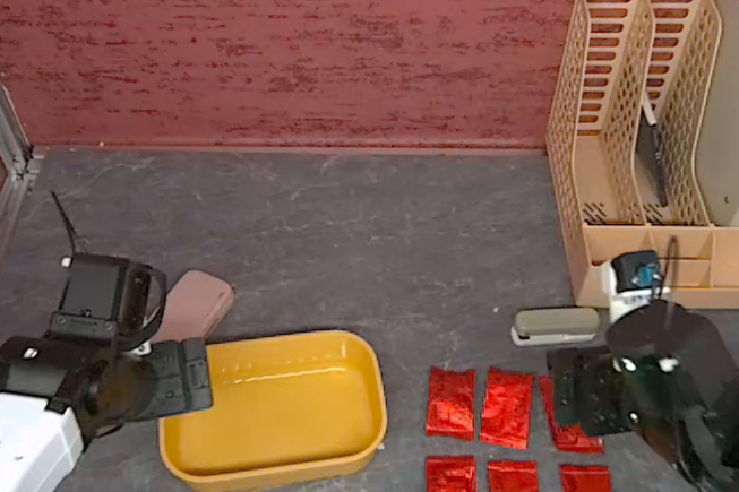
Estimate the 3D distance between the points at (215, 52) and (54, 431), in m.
0.717
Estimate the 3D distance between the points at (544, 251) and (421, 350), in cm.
23.4
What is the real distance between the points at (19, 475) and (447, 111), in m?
0.858
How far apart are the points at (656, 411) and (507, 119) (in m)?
0.739
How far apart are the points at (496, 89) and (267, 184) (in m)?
0.361
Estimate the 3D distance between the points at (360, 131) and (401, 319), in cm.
33.7
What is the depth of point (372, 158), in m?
1.236
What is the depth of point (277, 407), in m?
0.971
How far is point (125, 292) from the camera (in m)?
0.647
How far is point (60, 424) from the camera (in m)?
0.525
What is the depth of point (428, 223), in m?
1.155
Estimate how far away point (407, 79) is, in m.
1.174
